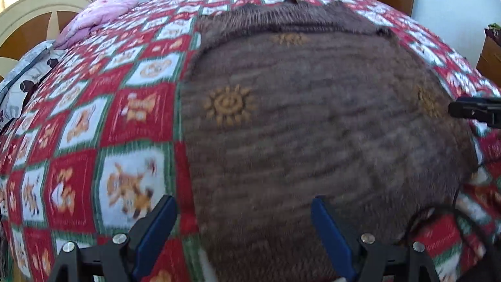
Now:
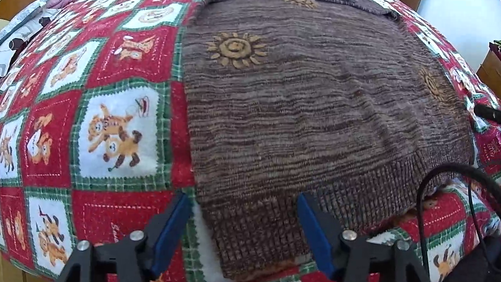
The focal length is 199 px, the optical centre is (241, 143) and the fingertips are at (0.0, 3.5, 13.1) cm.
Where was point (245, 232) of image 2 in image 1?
[242, 270]
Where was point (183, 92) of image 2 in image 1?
[185, 152]
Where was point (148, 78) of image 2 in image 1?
[154, 138]
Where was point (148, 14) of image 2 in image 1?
[149, 67]
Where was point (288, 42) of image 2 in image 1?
[276, 91]
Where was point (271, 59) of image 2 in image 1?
[261, 111]
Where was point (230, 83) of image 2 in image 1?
[225, 140]
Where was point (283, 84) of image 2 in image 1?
[272, 136]
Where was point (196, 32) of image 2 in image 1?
[192, 89]
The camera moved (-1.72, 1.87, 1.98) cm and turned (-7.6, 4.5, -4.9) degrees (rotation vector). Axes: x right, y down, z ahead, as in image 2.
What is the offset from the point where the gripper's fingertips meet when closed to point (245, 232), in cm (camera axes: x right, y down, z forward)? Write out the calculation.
In image 1: (242, 270)
Lens distortion: significant, but it mostly cancels in the depth
Corrected for the turn = (242, 270) rotated by (7.6, -4.5, 4.9) degrees = (218, 235)
Shift in x = 218 - 245 = -27 px
Pixels from centre = 218 - 241 = -23 px
Depth = (focal length · move right - pixels from centre · move ahead) / shift = (199 · (-1.72) - (-23) · 1.98) / (-27) = (-342.28 - (-45.54)) / (-27) = -296.74 / (-27) = 11.0 cm
Right of the camera ≈ 0.2 cm
Down from the camera ≈ 5.3 cm
From the fingertips = (right, down, depth) - fingertips = (0.2, 5.3, 11.0) - (0.0, 3.5, 13.1) = (0.2, 1.8, -2.1) cm
If I closed now, would that point be between the fingertips? maybe
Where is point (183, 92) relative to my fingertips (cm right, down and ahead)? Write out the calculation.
In image 1: (185, 152)
Lens distortion: too large to triangulate
Estimated depth ≈ 13.7 cm
Right of the camera ≈ -4.2 cm
Down from the camera ≈ -3.7 cm
From the fingertips = (right, down, depth) - fingertips = (-4.2, -3.7, 13.7) - (0.0, 3.5, 13.1) = (-4.2, -7.2, 0.6) cm
If I closed now, would that point be between the fingertips? no
